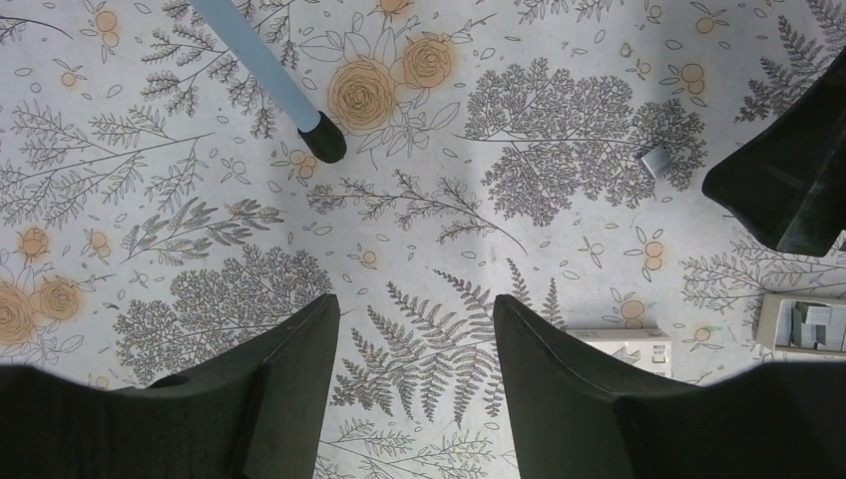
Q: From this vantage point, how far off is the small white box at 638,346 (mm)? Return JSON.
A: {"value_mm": 235}
